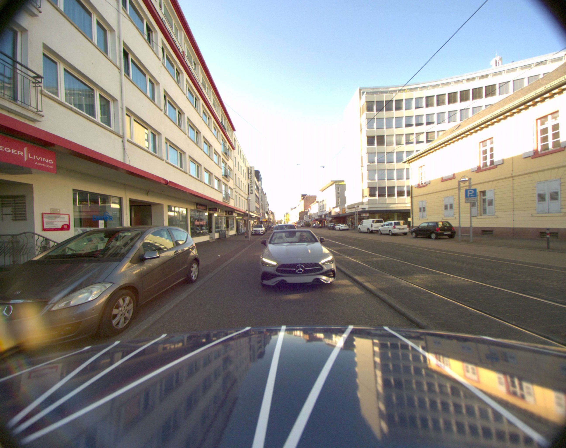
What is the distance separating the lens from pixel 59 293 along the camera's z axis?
254 centimetres

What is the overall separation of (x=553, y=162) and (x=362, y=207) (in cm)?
2421

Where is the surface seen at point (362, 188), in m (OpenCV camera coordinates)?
(15.36, -7.32, 39.10)

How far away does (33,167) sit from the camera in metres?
4.16

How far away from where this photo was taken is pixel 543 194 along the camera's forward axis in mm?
12403

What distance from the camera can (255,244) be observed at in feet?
56.7

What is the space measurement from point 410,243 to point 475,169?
30.5ft

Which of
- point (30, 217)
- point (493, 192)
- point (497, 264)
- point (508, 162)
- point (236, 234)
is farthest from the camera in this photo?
point (236, 234)

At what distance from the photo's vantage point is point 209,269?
7.73 m

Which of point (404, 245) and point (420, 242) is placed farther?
point (420, 242)

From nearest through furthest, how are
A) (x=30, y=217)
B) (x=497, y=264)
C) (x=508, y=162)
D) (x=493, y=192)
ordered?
(x=30, y=217) → (x=497, y=264) → (x=508, y=162) → (x=493, y=192)

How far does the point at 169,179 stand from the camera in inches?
469

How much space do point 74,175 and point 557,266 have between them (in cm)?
1624

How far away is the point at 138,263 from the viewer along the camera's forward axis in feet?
11.3

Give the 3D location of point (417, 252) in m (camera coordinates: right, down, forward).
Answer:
(6.62, 1.30, 9.84)

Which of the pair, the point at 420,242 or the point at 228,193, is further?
the point at 228,193

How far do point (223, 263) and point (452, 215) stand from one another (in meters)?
21.5

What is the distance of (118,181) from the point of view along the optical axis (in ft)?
23.5

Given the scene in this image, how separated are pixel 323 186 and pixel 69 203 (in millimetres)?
71089

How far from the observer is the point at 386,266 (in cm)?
712

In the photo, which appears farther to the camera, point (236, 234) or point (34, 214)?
point (236, 234)

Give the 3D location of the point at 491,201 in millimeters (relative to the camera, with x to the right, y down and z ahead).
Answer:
(16120, -1938, 15469)

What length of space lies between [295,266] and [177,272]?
2720 millimetres
